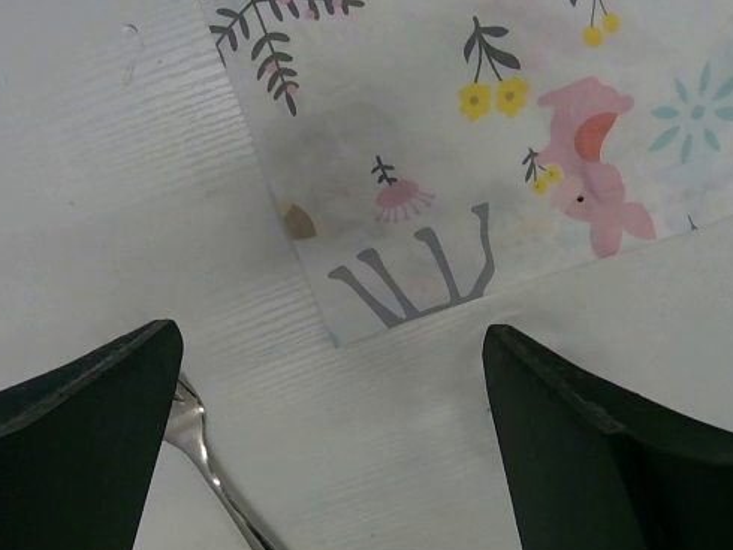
Which is closer: the surface at 145,76, the metal fork at 237,513?
surface at 145,76

Note to self: check how much farther the surface at 72,289 is from the camera than the surface at 154,377. Use meters.
0.105

Give the depth of the surface at 491,70 relative to the camera. Use meters.
0.229

Is the surface at 506,44 more remote from the camera than the surface at 620,420?
yes

